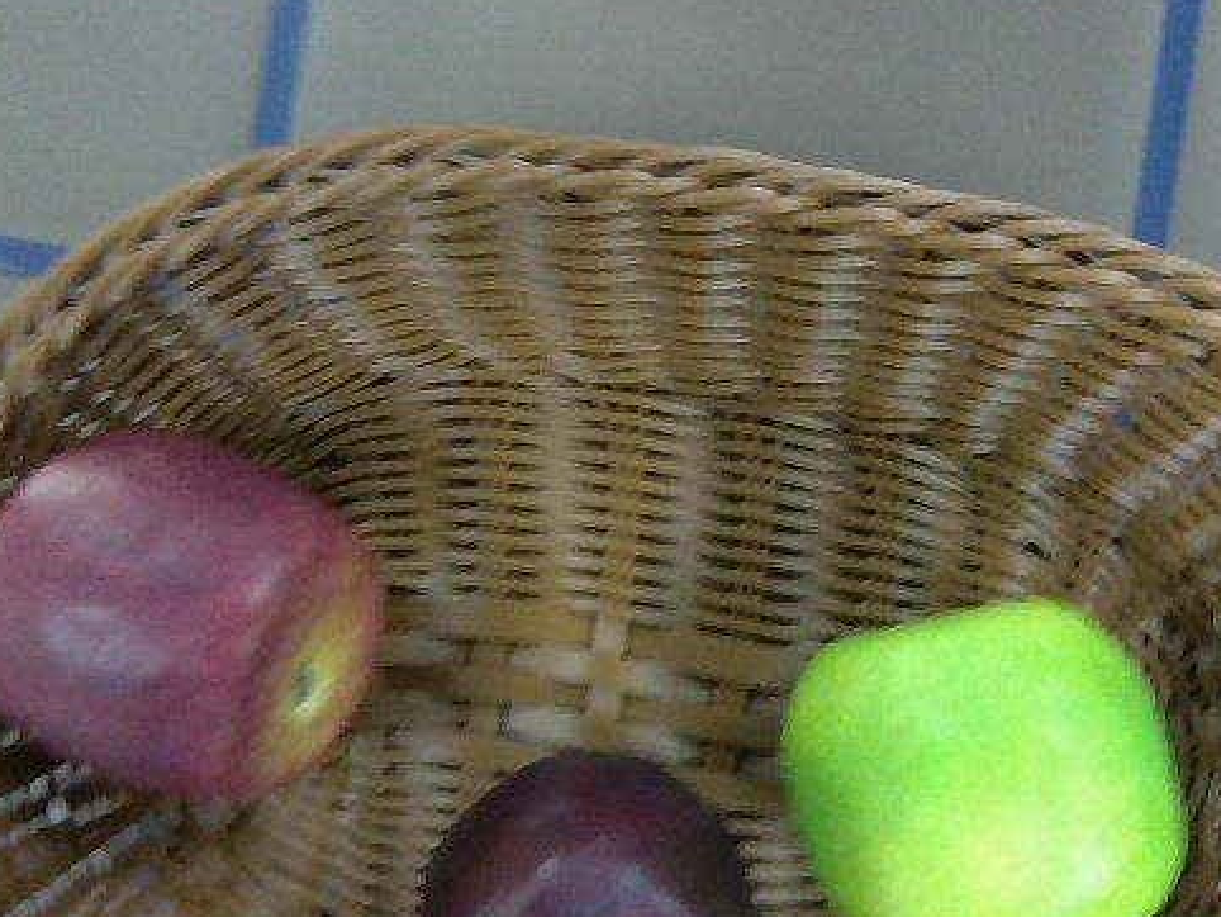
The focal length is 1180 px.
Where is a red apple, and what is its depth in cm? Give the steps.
Position in the image: (173, 619)
Edge pixels: (105, 777), (240, 457)
Apparent size = √((240 − 105)² + (777 − 457)²) = 347 px
Physical size ≈ 7.1 cm
Distance = focal length × physical size / apparent size = 1180 × 7.1 / 347 = 24.1 cm
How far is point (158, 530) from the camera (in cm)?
23.1
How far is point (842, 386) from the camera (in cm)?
29.2
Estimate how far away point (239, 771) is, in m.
0.240
